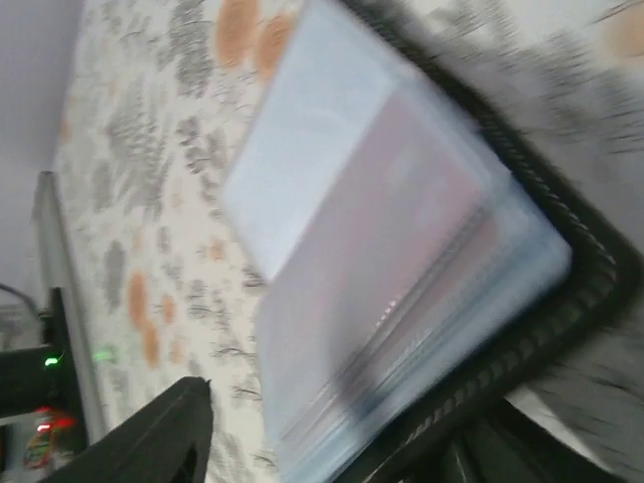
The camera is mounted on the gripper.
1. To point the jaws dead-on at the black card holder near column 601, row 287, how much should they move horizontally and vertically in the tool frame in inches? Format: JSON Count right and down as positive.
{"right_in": 1.6, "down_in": -1.5}
